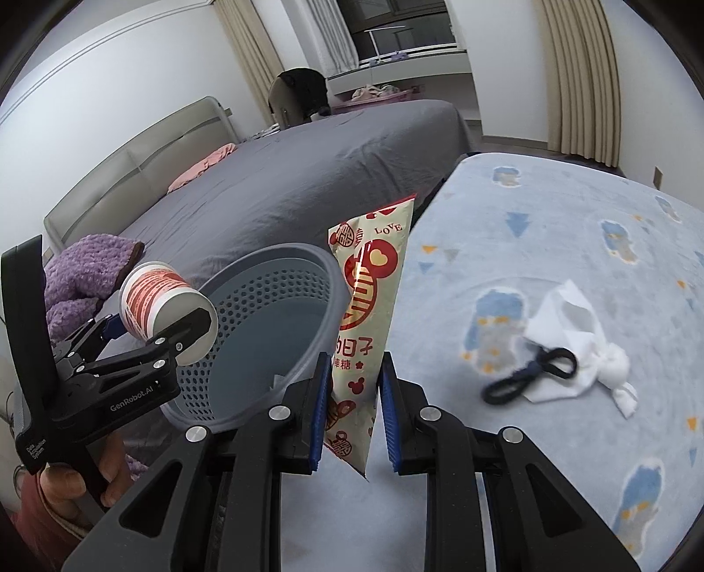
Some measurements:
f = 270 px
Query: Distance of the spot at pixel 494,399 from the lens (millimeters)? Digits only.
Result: 159
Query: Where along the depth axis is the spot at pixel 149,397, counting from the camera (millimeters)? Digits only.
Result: 99
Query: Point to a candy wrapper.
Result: 365,308
